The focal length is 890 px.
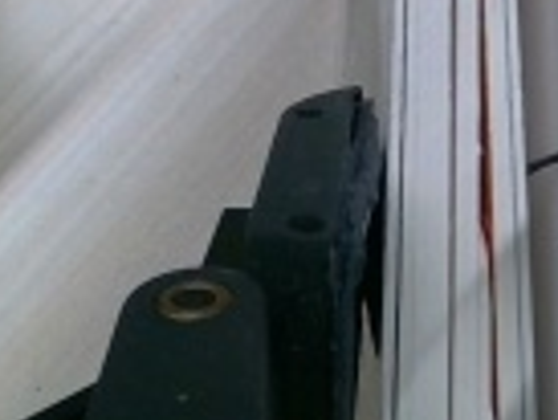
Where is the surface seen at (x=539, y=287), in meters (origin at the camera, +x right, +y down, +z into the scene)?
(0.026, 0.008, 0.087)

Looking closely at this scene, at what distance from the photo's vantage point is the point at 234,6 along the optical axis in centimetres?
23.2

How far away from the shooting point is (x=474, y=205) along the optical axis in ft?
0.286

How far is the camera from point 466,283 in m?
0.085

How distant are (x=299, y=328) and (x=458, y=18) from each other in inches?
1.50

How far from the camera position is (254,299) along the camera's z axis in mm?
73

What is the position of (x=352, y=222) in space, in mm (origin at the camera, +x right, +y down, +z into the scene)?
(7, 1, 86)

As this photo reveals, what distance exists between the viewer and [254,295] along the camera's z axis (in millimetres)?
73

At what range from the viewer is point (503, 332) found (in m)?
0.083

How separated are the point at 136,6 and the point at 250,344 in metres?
0.179

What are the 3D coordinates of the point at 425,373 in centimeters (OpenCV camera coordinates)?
(1.4, 1.5, 8.2)

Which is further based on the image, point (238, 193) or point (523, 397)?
point (238, 193)

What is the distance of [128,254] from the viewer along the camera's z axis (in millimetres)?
214

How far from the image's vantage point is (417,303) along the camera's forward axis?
0.084 meters

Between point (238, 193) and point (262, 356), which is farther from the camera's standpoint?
point (238, 193)

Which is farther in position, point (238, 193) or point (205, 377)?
point (238, 193)

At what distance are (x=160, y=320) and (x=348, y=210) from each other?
0.022m

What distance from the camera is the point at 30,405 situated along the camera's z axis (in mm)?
205

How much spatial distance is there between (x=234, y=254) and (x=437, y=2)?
35mm

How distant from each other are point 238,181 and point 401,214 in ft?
0.440

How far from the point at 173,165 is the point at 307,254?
0.147 metres
